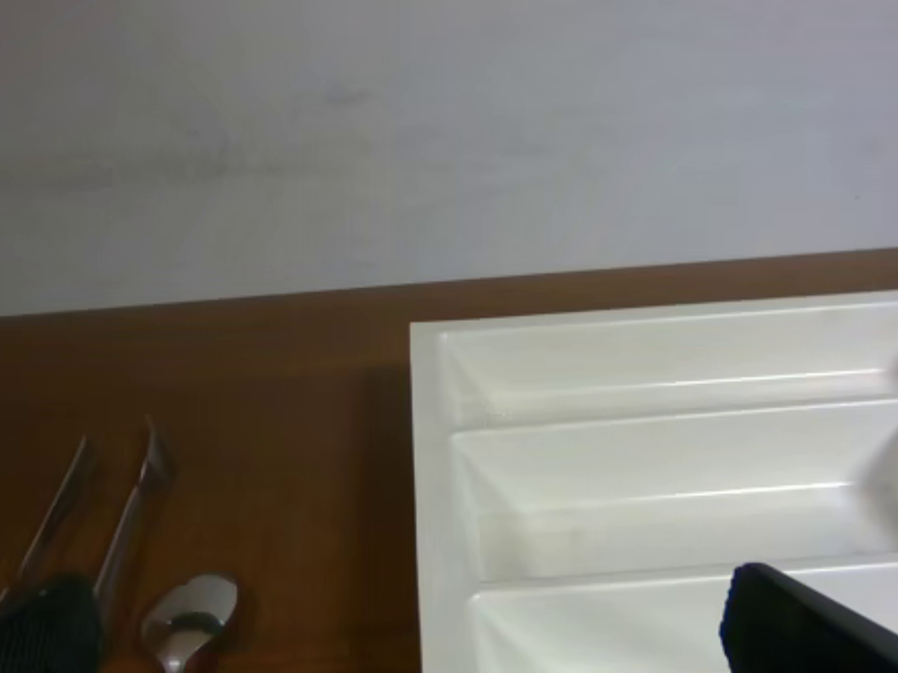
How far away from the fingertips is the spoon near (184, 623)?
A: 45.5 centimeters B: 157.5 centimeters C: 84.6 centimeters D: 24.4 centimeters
D
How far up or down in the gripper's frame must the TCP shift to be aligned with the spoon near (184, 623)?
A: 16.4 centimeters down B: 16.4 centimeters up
A
